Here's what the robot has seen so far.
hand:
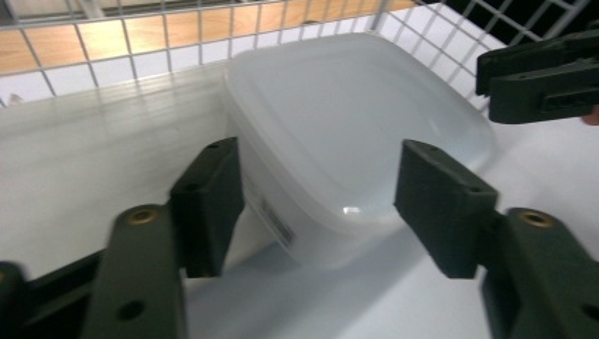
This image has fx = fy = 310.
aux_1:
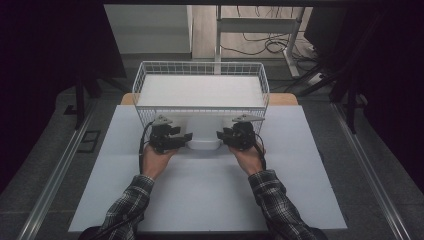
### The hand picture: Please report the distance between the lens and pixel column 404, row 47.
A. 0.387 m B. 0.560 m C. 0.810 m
A

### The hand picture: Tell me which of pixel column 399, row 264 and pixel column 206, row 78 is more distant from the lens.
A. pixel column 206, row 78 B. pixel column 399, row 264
A

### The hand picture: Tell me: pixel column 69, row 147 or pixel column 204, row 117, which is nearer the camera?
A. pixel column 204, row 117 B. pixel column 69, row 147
B

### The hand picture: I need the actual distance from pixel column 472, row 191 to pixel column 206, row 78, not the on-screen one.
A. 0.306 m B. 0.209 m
B

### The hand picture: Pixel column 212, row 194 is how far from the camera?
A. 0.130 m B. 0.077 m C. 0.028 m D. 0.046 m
B

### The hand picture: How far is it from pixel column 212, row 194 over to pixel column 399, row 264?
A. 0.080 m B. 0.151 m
B

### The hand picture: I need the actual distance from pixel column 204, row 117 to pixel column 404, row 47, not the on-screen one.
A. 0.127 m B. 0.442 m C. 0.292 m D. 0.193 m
C

